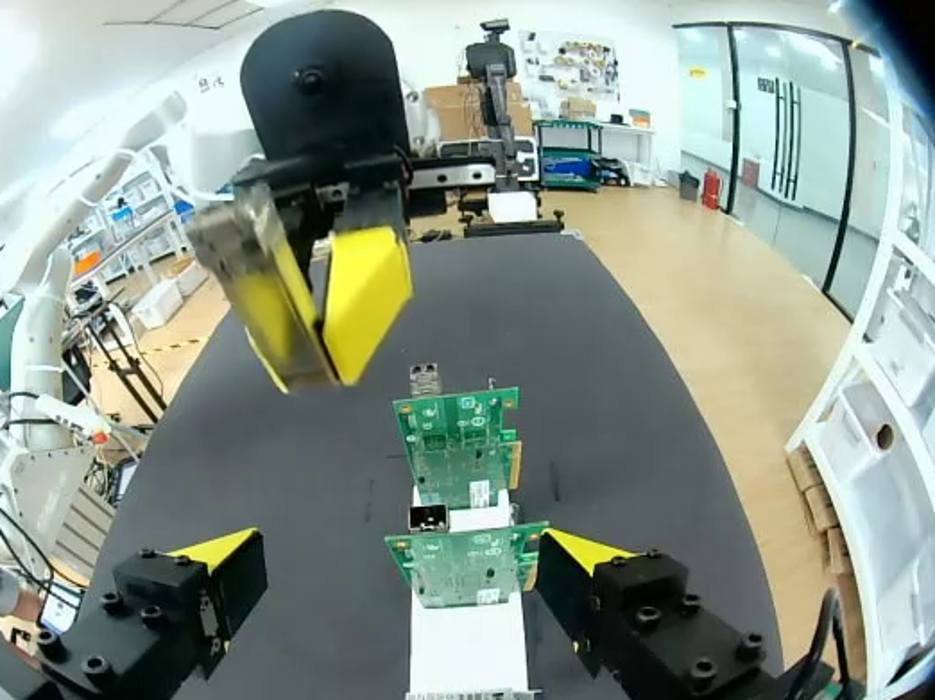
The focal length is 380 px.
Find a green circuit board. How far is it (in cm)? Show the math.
Pixel: (464, 459)
Edge pixels: (407, 456), (521, 444)
Size in the image = sqrt((521 - 407)^2 + (456 - 444)^2) = 115 px
Real size ≈ 6.9 cm
Depth = focal length * real size / size in the image = 380 * 6.9 / 115 = 22.8 cm
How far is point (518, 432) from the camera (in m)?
0.352
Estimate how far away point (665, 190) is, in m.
3.055
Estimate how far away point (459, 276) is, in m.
0.580
